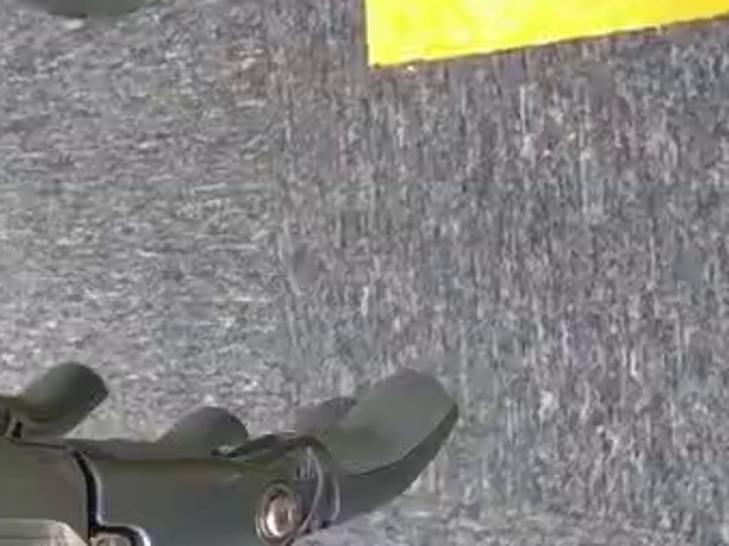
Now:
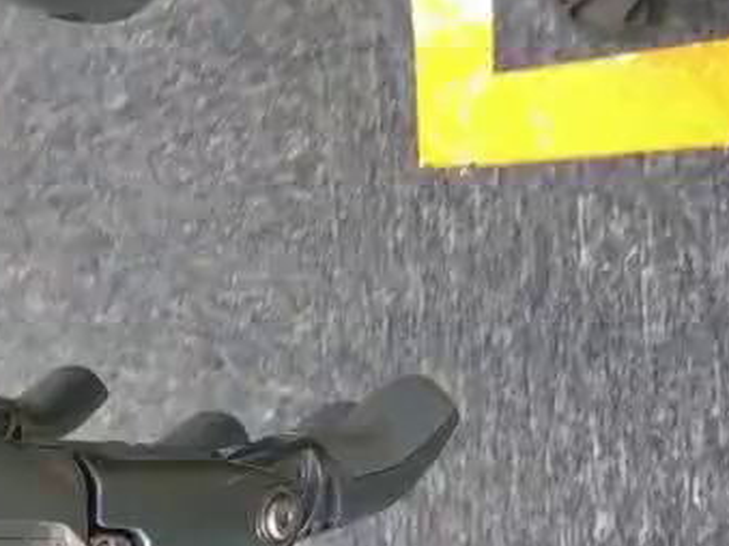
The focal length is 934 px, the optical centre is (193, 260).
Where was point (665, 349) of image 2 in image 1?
[603, 229]
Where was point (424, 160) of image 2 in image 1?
[373, 60]
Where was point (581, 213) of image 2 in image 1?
[523, 102]
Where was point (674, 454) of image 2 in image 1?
[612, 330]
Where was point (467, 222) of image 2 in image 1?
[415, 118]
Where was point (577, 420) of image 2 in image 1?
[521, 304]
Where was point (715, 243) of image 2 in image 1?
[649, 123]
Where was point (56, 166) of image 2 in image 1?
[16, 92]
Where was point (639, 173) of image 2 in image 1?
[578, 58]
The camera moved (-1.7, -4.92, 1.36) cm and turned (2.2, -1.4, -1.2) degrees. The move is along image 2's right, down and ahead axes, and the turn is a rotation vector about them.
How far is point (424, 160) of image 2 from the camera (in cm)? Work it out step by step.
Match in image 1: (373, 60)
Lens distortion: small
With the camera's turn undone = (373, 60) rotated by (-2.2, 1.4, 1.2) degrees = (399, 100)
Parallax in y = 100 - 160 = -60 px
Pixels from centre = 100 - 260 = -160 px
Depth = (focal length * move down - pixels from centre * move ahead) / parallax = (934 * (-4.92) - (-160) * 1.36) / (-60) = (-4595.28 - (-217.6)) / (-60) = -4377.68 / (-60) = 73.0 cm
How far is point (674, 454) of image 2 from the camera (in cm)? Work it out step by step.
Match in image 1: (612, 330)
Lens distortion: small
With the camera's turn undone = (612, 330) rotated by (-2.2, 1.4, 1.2) degrees = (639, 376)
Parallax in y = 376 - 454 = -78 px
Pixels from centre = 376 - 260 = 116 px
Depth = (focal length * move down - pixels from centre * move ahead) / parallax = (934 * (-4.92) - 116 * 1.36) / (-78) = (-4595.28 - 157.76) / (-78) = -4753.04 / (-78) = 60.9 cm
